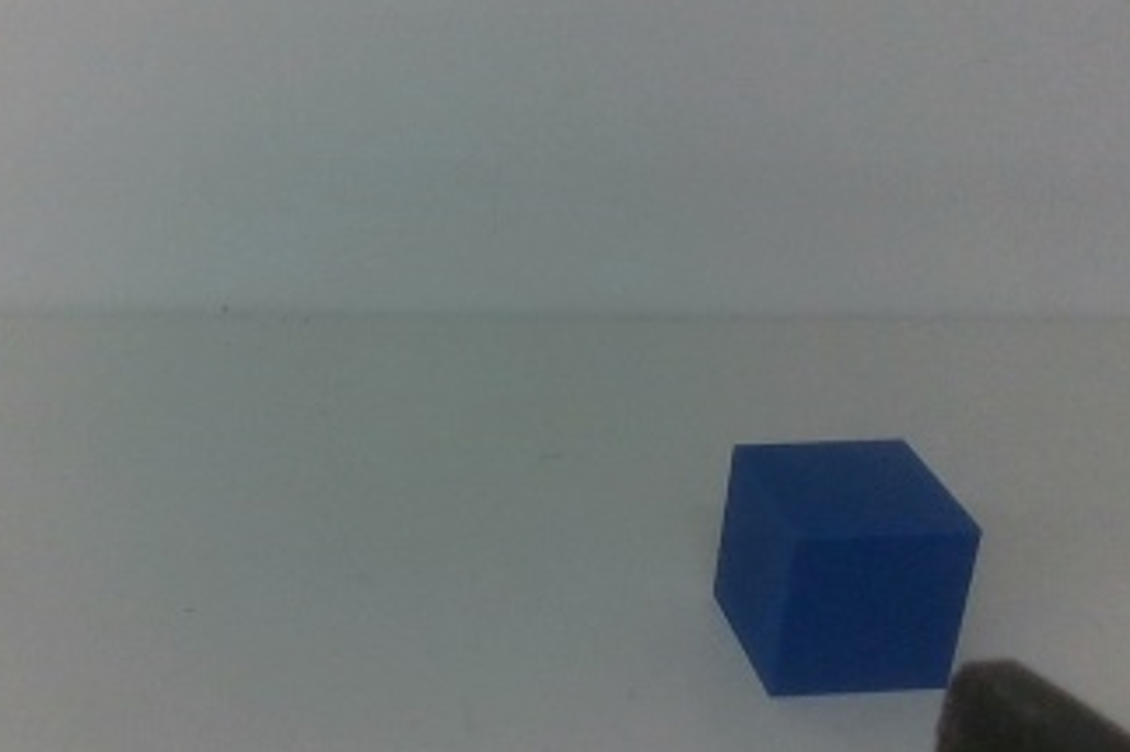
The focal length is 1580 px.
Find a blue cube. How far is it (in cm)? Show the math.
Location: (844, 547)
Endpoints: (718, 568), (970, 568)
Span in the image = 970 - 718 = 252 px
Real span ≈ 6.8 cm
Depth = focal length · real span / span in the image = 1580 · 6.8 / 252 = 42.6 cm
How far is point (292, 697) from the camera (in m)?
0.426
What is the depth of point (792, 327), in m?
0.649
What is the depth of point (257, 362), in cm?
60.5
